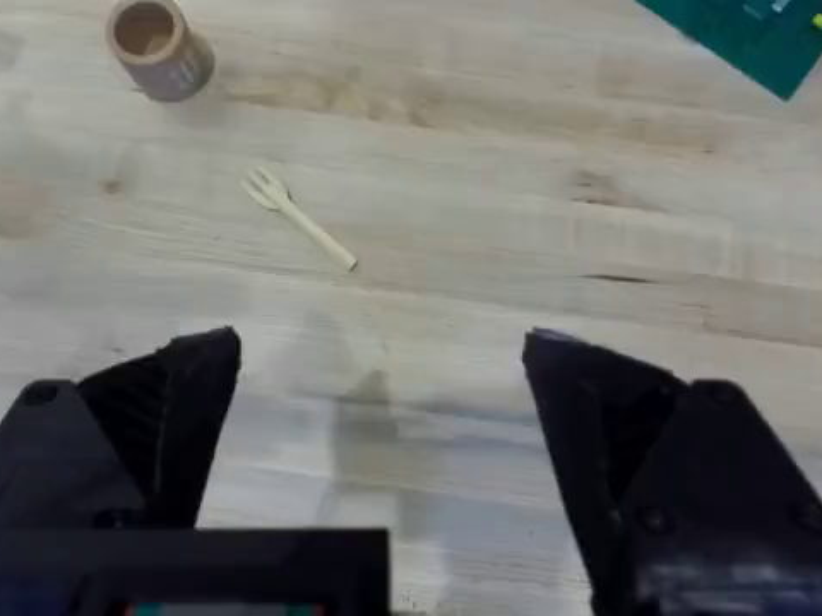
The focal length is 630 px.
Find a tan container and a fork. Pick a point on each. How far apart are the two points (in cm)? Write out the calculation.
Tan container: pixel (163, 53), depth ≈ 45.4 cm
Fork: pixel (262, 185), depth ≈ 49.7 cm
Gap across the image ≈ 10.9 cm
Depth gap = 49.7 − 45.4 = 4.3 cm
Straight-line distance = √(gap across the image² + depth gap²) = √(10.9² + 4.3²) = 11.7 cm
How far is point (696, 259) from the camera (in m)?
0.49
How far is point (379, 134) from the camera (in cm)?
50.7
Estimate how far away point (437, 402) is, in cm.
47.4
